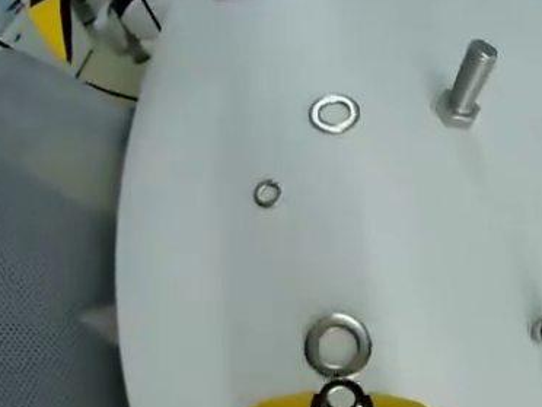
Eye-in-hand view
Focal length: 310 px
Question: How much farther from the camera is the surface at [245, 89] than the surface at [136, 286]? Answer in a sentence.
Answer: The front-to-back separation from the surface at [136, 286] back to the surface at [245, 89] is 5.0 centimetres.

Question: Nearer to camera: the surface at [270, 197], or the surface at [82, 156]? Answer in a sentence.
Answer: Of the surface at [270, 197] and the surface at [82, 156], the camera is closer to the surface at [270, 197].

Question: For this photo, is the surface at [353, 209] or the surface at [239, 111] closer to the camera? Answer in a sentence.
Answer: Weighing the surface at [353, 209] against the surface at [239, 111] for camera distance, the nearer is the surface at [353, 209].

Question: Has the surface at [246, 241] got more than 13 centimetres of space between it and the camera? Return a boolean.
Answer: True

